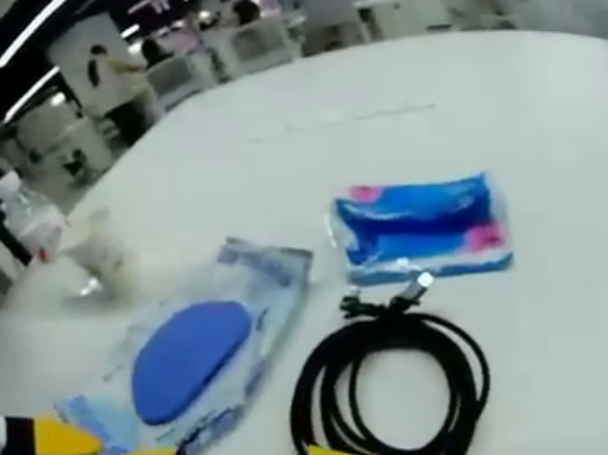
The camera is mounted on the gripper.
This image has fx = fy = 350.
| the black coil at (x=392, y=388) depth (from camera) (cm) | 18.2 |
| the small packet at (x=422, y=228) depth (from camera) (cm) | 26.1 |
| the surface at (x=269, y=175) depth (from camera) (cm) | 43.5 |
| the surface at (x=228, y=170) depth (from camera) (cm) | 49.1 |
